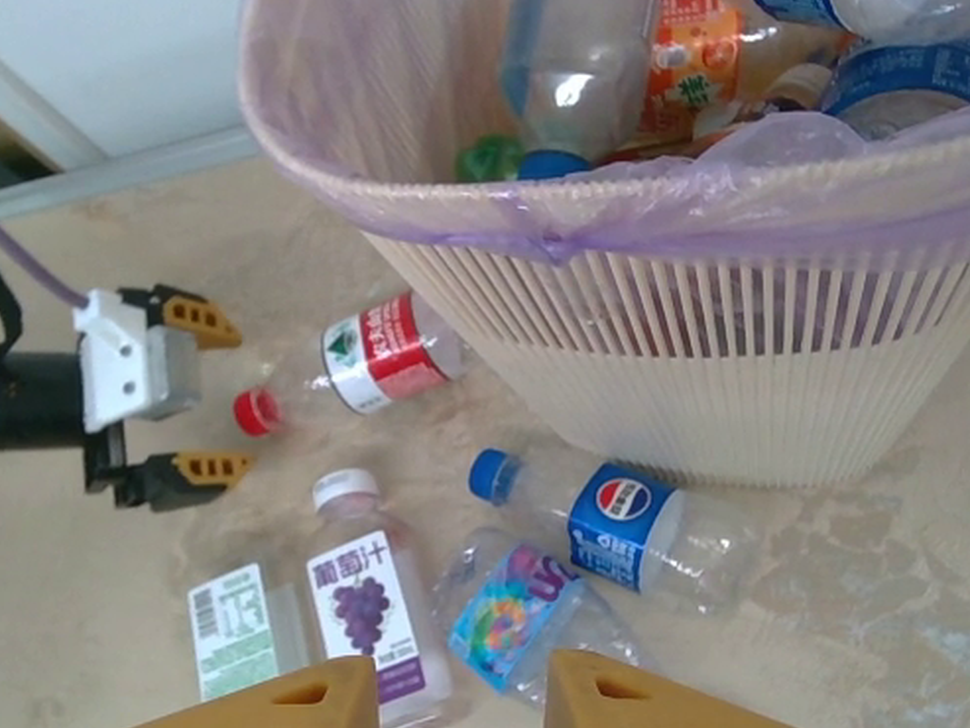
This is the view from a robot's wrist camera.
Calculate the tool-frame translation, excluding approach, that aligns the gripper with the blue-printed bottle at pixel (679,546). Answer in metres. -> 0.103 metres to the right, then 0.155 metres down
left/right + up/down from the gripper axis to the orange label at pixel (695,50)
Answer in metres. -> 0.100 metres to the right, then 0.061 metres up
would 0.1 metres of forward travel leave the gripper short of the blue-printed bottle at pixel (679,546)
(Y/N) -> Y
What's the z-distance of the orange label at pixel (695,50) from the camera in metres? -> 0.340 metres
